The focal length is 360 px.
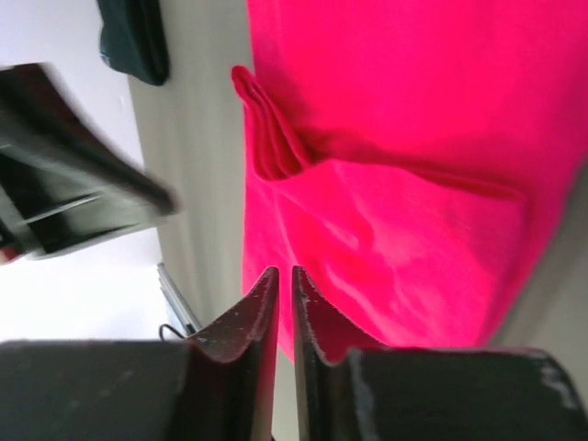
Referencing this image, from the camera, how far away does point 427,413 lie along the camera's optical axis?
30 mm

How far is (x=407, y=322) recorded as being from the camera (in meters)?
0.19

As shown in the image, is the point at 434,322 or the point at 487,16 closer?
the point at 487,16

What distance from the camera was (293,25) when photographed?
0.20 metres

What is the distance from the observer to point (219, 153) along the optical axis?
1.224ft

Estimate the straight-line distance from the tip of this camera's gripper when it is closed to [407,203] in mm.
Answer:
68

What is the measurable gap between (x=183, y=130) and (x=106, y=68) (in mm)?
326

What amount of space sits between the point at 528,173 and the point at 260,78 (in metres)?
0.18

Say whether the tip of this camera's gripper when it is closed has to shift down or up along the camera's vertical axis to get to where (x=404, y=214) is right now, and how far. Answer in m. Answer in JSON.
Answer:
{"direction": "up", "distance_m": 0.025}

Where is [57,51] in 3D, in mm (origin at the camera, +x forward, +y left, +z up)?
(597, 397, 288)

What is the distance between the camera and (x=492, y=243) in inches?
5.72

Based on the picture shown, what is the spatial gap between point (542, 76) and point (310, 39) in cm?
12.0

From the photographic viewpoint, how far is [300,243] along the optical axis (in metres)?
0.25

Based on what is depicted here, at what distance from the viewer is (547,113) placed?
11.8cm

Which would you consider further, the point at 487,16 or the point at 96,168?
the point at 96,168

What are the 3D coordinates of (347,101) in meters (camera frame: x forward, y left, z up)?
(0.186, -0.028, 0.063)

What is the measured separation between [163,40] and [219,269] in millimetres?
288

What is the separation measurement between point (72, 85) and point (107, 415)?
75.1 centimetres

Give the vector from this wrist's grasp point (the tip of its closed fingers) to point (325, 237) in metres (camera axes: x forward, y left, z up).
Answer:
(0.085, -0.024, 0.011)

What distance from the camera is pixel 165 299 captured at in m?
0.90

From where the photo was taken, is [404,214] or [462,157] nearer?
[462,157]

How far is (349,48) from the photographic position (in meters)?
0.17

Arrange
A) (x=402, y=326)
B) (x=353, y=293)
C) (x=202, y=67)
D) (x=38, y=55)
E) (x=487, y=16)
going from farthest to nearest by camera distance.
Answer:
(x=38, y=55), (x=202, y=67), (x=353, y=293), (x=402, y=326), (x=487, y=16)

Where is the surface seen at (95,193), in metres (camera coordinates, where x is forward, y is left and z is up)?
(0.188, 0.104, 0.016)

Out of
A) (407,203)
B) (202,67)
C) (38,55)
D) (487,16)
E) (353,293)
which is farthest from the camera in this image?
(38,55)

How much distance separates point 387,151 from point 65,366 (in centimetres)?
16.0

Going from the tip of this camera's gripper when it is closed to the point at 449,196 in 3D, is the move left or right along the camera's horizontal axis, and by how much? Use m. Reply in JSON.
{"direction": "right", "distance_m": 0.068}
